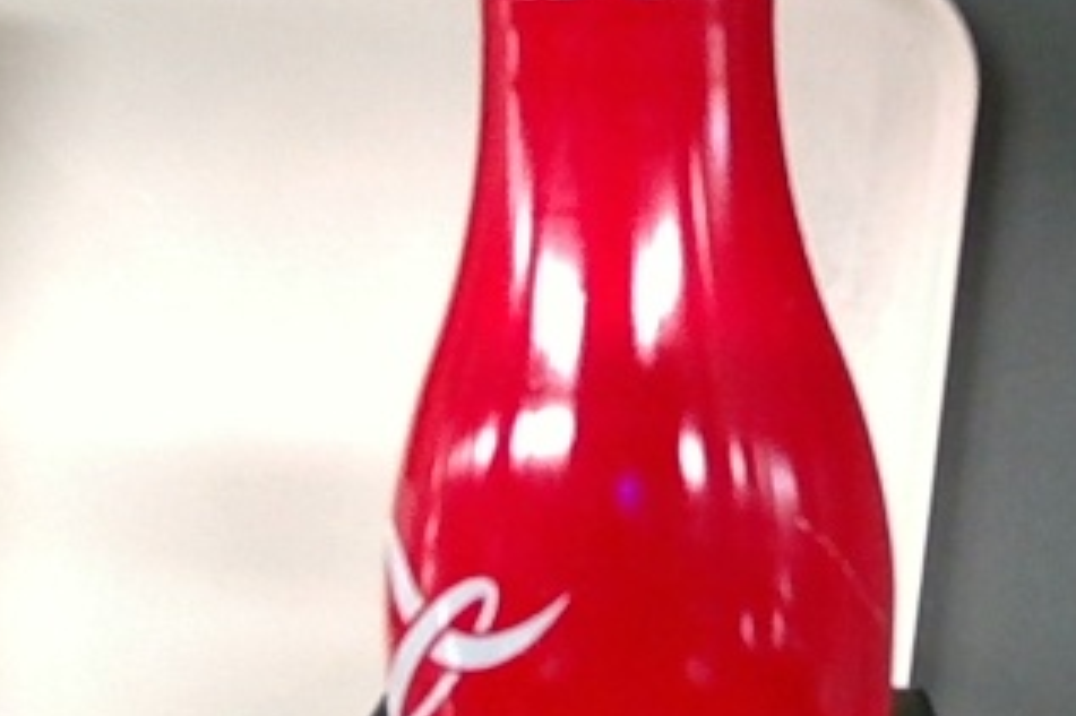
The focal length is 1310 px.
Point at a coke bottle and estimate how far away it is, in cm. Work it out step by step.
Location: (643, 598)
Opposite edges: (415, 420), (860, 420)
Size in the image = 860 - 415 = 445 px
Real size ≈ 3.8 cm
Depth = focal length * real size / size in the image = 1310 * 3.8 / 445 = 11.2 cm
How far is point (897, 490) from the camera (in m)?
0.320
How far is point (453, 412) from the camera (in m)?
0.108
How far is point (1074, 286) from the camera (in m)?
0.315
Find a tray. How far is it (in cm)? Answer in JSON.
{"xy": [168, 151], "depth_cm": 35.6}
